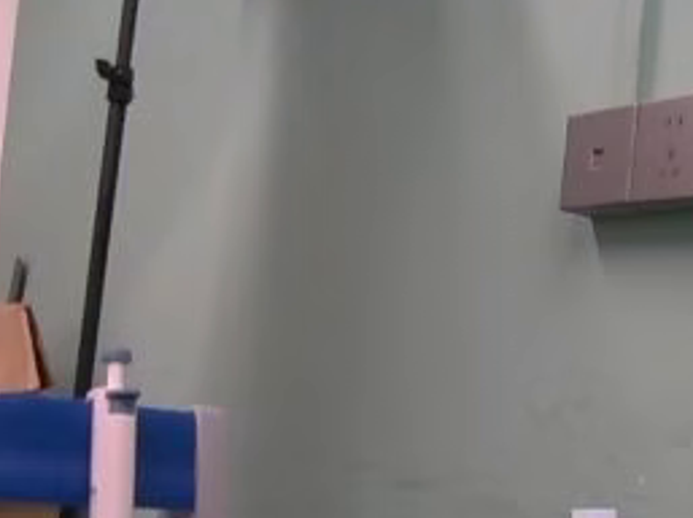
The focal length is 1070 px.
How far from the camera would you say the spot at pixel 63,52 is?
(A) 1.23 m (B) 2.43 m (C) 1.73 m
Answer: B
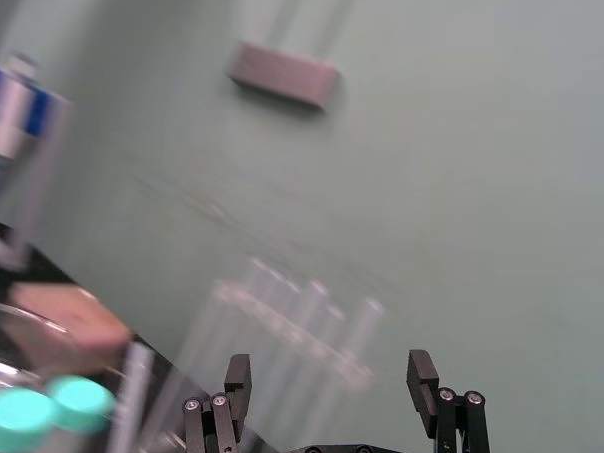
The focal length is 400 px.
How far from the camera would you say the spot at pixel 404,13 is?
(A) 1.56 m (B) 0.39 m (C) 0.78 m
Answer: C
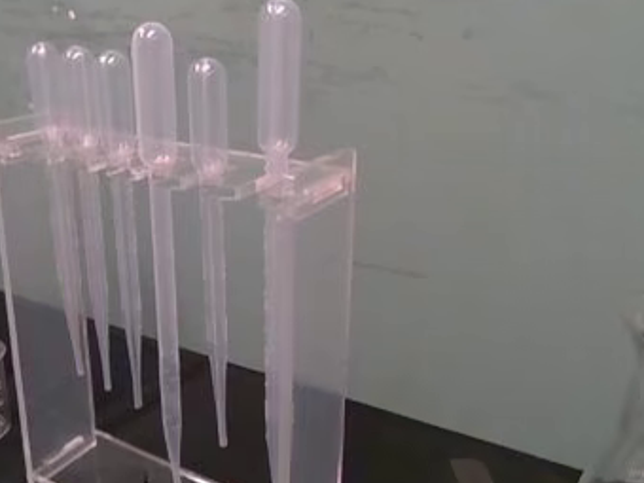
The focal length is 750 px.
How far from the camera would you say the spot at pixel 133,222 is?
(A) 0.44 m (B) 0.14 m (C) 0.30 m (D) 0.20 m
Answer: C
